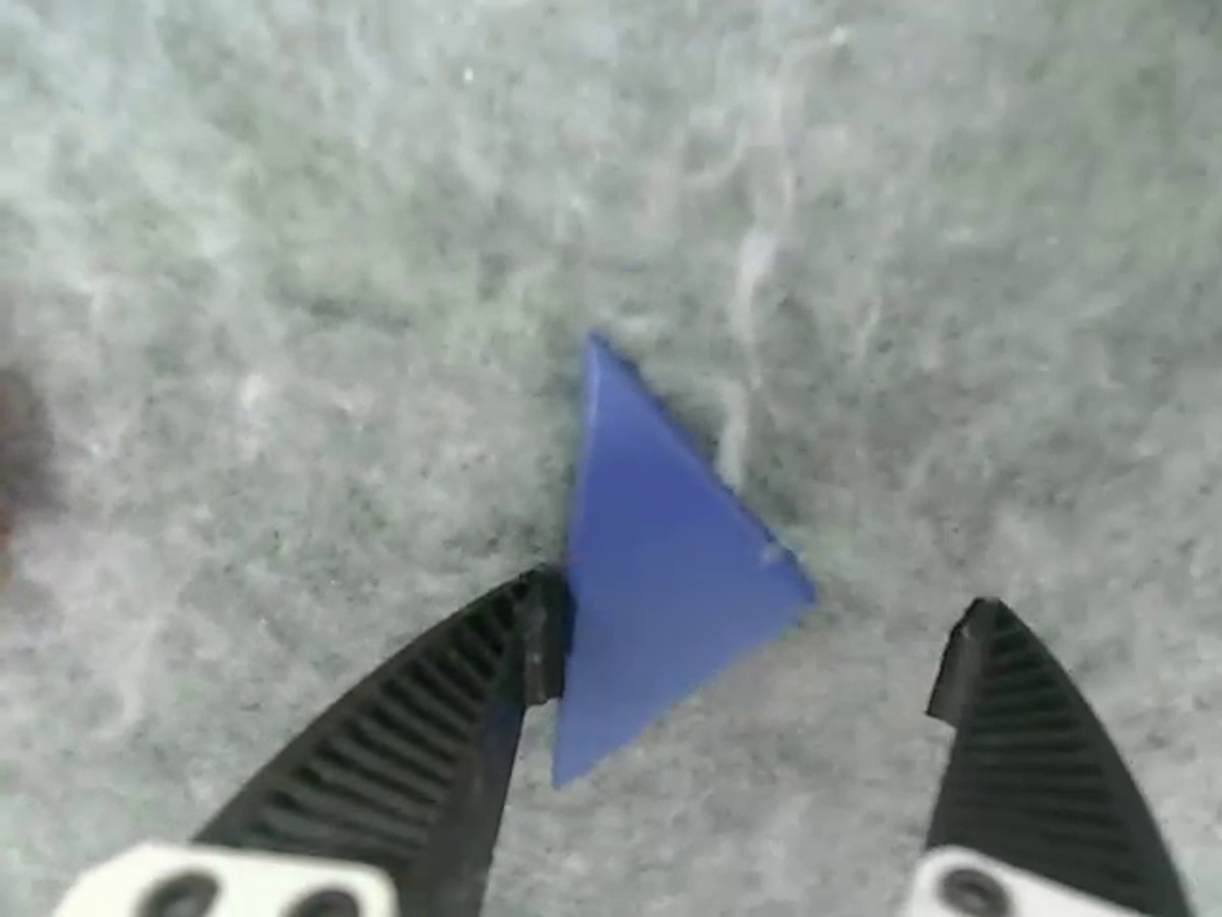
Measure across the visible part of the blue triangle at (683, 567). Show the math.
Real span ~ 3.3 cm
Edges: (566, 560), (806, 575)
Apparent span = sqrt((806 - 566)**2 + (575 - 560)**2) = 240 px
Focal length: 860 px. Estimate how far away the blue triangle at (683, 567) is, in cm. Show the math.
Depth = focal length * real span / apparent span = 860 * 3.3 / 240 = 11.8 cm
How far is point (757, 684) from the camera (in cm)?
13.3
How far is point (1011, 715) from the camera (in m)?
0.096
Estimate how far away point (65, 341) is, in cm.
11.0
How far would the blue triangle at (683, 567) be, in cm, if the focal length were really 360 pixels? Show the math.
Depth = focal length * real span / apparent span = 360 * 3.3 / 240 = 5.0 cm
